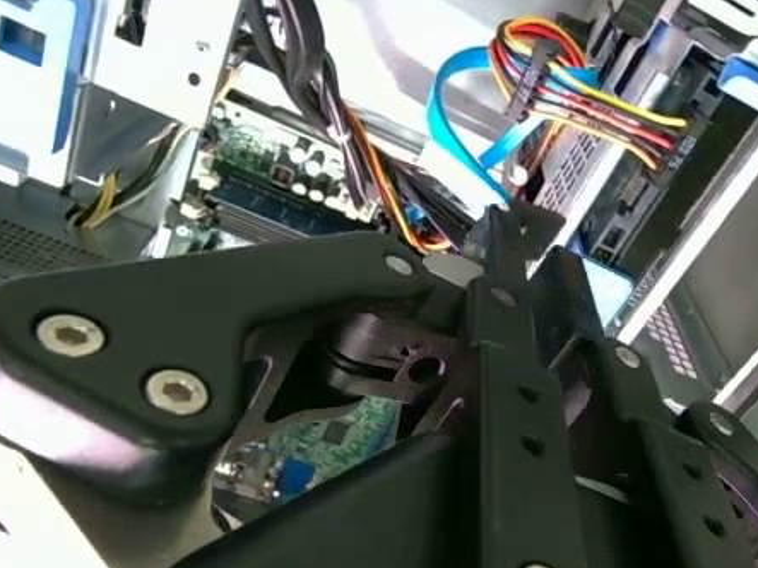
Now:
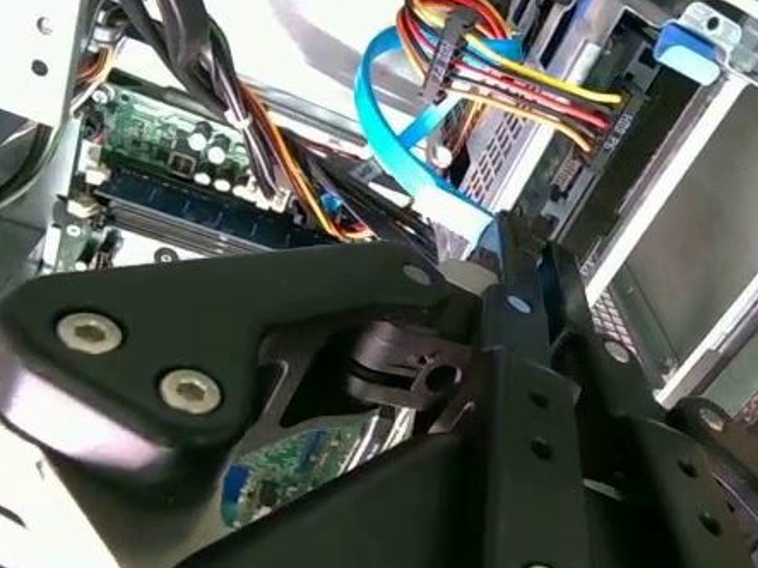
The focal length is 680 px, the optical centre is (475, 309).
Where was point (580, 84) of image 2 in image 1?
[650, 109]
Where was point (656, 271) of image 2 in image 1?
[713, 288]
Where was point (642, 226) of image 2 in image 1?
[701, 242]
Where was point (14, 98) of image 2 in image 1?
[170, 103]
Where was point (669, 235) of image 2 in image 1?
[730, 260]
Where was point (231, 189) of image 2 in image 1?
[324, 199]
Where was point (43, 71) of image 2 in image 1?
[197, 81]
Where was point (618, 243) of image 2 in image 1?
[677, 257]
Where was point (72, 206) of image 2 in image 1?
[185, 208]
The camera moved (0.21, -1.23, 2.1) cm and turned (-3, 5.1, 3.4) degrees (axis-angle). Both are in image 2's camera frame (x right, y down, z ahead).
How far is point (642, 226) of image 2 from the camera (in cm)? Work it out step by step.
Same point in image 1: (701, 242)
Lens distortion: small
Corrected for the turn = (701, 242) rotated by (3, -5.1, -3.4) degrees = (632, 197)
Shift in y = 197 - 226 = -29 px
Pixels from centre = 197 - 309 = -112 px
Depth = (focal length · move down - pixels from centre · move ahead) / shift = (680 · (-1.23) - (-112) · 2.1) / (-29) = (-836.4 - (-235.2)) / (-29) = -601.2 / (-29) = 20.7 cm
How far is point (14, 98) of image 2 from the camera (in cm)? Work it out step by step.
Same point in image 1: (170, 103)
Lens distortion: small
Corrected for the turn = (170, 103) rotated by (3, -5.1, -3.4) degrees = (74, 74)
Shift in x = 74 - 14 = 60 px
Pixels from centre = 74 - 475 = -401 px
Depth = (focal length · move right - pixels from centre · move ahead) / shift = (680 · 0.21 - (-401) · 2.1) / 60 = (142.8 - (-842.1)) / 60 = 984.9 / 60 = 16.4 cm
